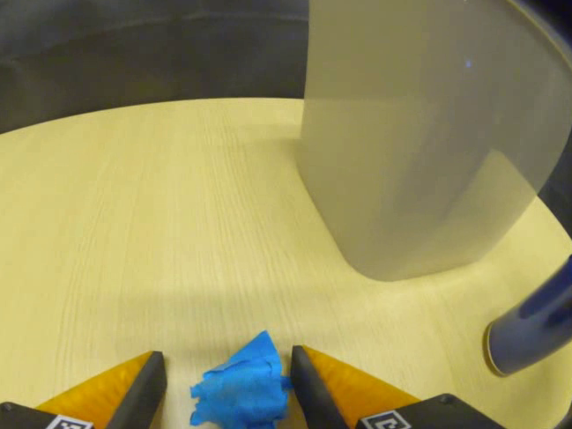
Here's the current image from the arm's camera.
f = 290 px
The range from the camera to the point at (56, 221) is 21 cm.
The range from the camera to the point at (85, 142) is 32 cm.
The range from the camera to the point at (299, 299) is 19 cm.
